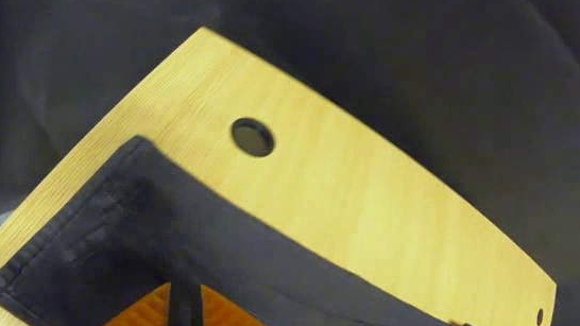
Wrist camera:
Query: The spot at pixel (402, 295) — depth? (in m)
Result: 0.371 meters.
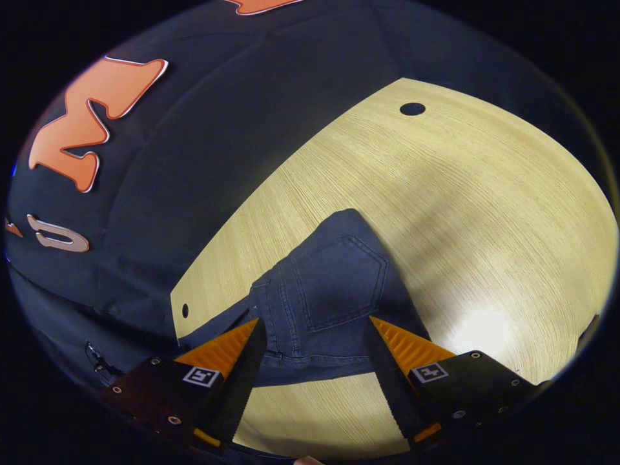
Query: The spot at pixel (185, 143) — depth? (in m)
Result: 0.309 meters.
